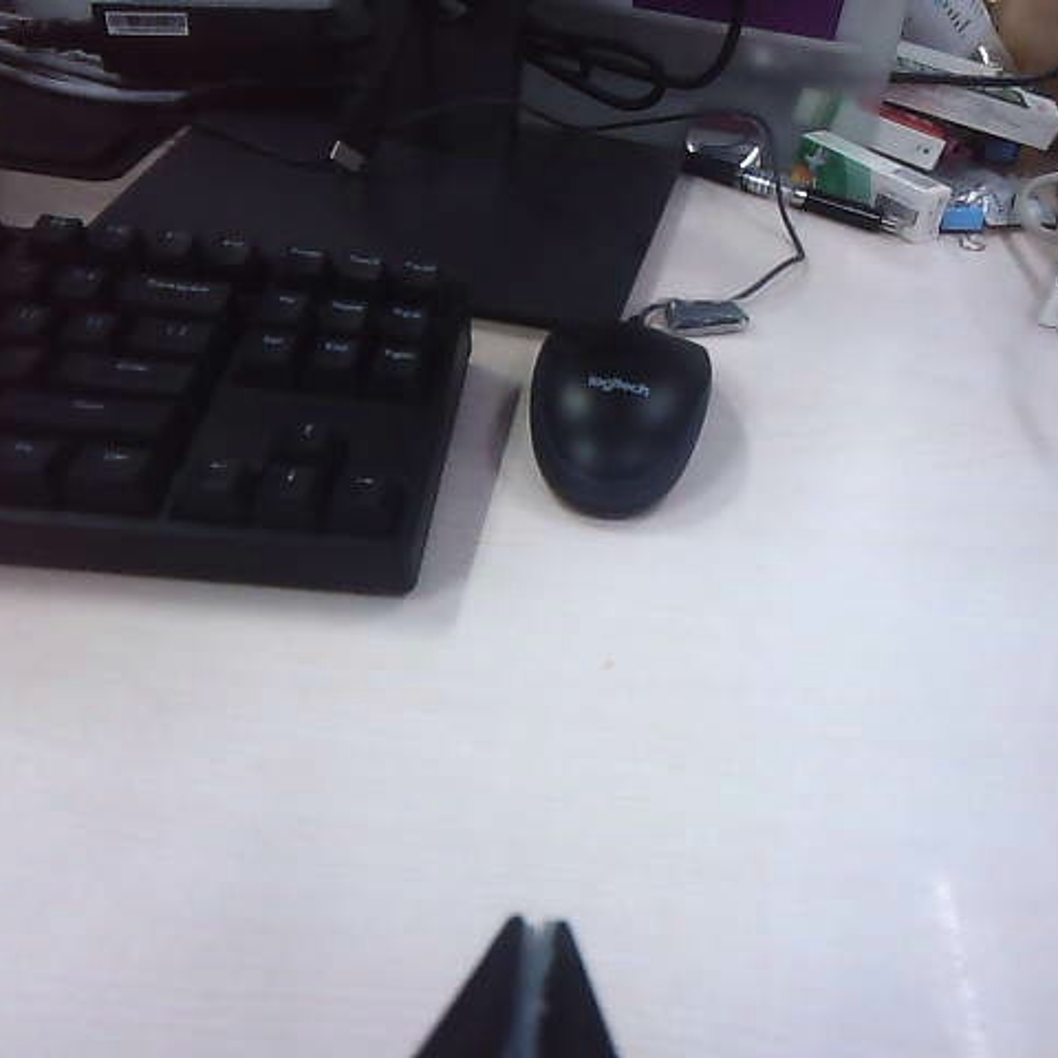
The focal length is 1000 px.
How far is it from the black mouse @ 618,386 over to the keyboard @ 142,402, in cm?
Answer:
14.1 cm
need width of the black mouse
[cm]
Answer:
5.6 cm
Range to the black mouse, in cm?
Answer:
32.5 cm
